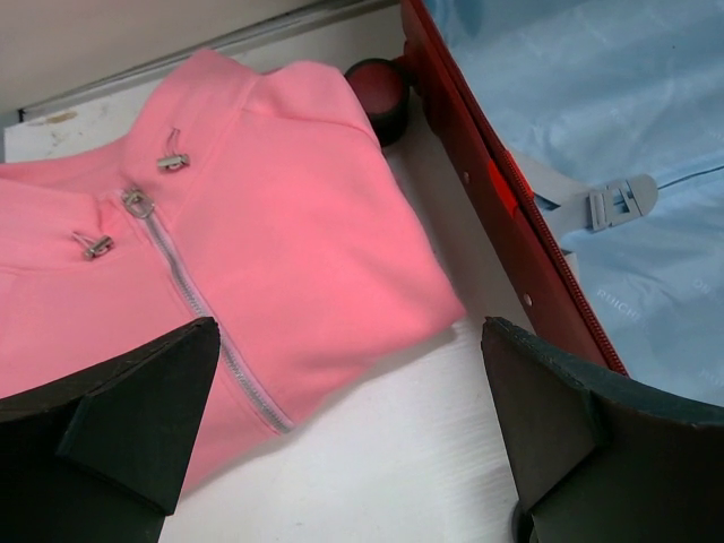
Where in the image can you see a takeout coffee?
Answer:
The camera can't see the takeout coffee from here.
